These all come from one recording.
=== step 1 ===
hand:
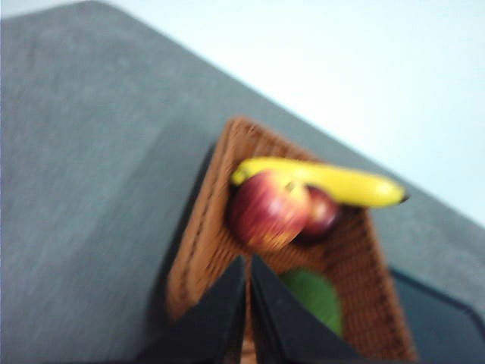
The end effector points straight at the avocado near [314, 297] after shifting 5 cm to the right and 9 cm down.
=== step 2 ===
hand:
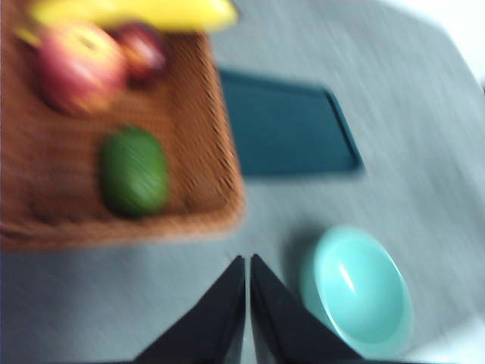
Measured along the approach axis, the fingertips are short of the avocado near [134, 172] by 14 cm.
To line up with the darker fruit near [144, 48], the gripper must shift left.
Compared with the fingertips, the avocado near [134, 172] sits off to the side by 9 cm to the left.
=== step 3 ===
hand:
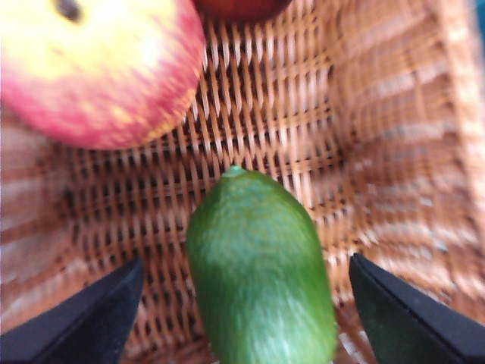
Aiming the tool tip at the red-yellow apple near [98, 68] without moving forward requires 4 cm to the left and 7 cm up.
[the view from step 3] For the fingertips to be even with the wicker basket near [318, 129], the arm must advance 6 cm.
